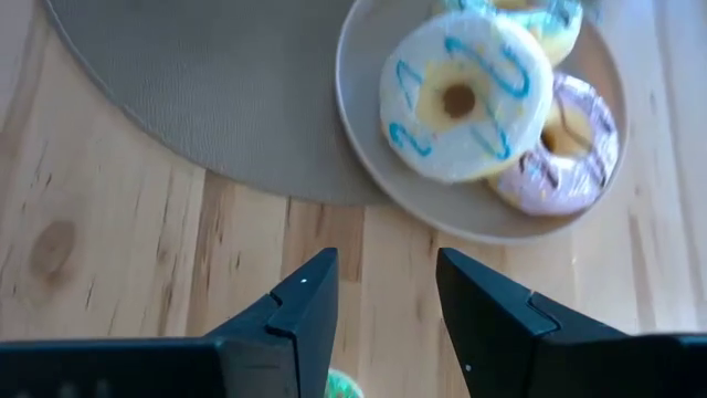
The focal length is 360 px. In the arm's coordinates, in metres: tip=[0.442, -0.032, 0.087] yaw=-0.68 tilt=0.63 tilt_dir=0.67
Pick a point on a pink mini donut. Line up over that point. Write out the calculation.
Pink mini donut: pixel (554, 184)
Spot straight below the gripper: (351, 275)
Gap right in the picture ≈ 0.105 m
Gap up in the picture ≈ 0.047 m
Picture right, in the arm's axes = (cos(yaw), sin(yaw)) = (cos(-0.68), sin(-0.68)) = (0.778, -0.629)
Picture up, in the arm's axes = (-sin(yaw), cos(yaw)) = (0.629, 0.778)
Move = gap right × picture right + gap up × picture up = 0.105 × (0.778, -0.629) + 0.047 × (0.629, 0.778) = (0.111, -0.029) m
Goal = tip + move = (0.442, -0.032) + (0.111, -0.029) = (0.553, -0.061) m
Distance to move = √(0.111² + (-0.029)²) = 0.115 m
Already lined up (within 0.02 m)? 0.115 ≥ 0.02, so no
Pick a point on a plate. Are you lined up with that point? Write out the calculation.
Plate: pixel (462, 209)
Spot straight below the gripper: (351, 275)
Gap right in the picture ≈ 0.061 m
Gap up in the picture ≈ 0.036 m
Picture right, in the arm's axes = (cos(yaw), sin(yaw)) = (cos(-0.68), sin(-0.68)) = (0.778, -0.629)
Picture up, in the arm's axes = (-sin(yaw), cos(yaw)) = (0.629, 0.778)
Move = gap right × picture right + gap up × picture up = 0.061 × (0.778, -0.629) + 0.036 × (0.629, 0.778) = (0.070, -0.010) m
Goal = tip + move = (0.442, -0.032) + (0.070, -0.010) = (0.512, -0.042) m
Distance to move = √(0.070² + (-0.010)²) = 0.071 m
Lined up (within 0.02 m)? 0.071 ≥ 0.02, so no
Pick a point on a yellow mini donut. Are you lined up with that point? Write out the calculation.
Yellow mini donut: pixel (560, 27)
Spot straight below the gripper: (351, 275)
Gap right in the picture ≈ 0.102 m
Gap up in the picture ≈ 0.126 m
Picture right, in the arm's axes = (cos(yaw), sin(yaw)) = (cos(-0.68), sin(-0.68)) = (0.778, -0.629)
Picture up, in the arm's axes = (-sin(yaw), cos(yaw)) = (0.629, 0.778)
Move = gap right × picture right + gap up × picture up = 0.102 × (0.778, -0.629) + 0.126 × (0.629, 0.778) = (0.159, 0.034) m
Goal = tip + move = (0.442, -0.032) + (0.159, 0.034) = (0.601, 0.002) m
Distance to move = √(0.159² + 0.034²) = 0.163 m
Lined up (within 0.02 m)? 0.163 ≥ 0.02, so no
